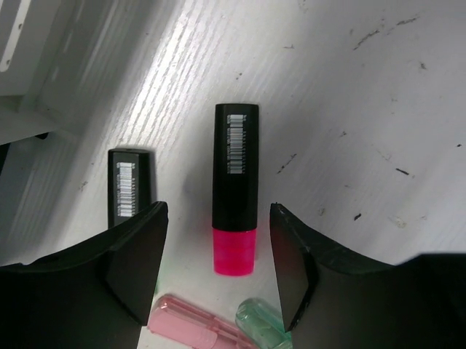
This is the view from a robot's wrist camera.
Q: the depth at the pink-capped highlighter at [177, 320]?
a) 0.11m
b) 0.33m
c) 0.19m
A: c
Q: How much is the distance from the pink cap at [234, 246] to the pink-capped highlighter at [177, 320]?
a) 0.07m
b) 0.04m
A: a
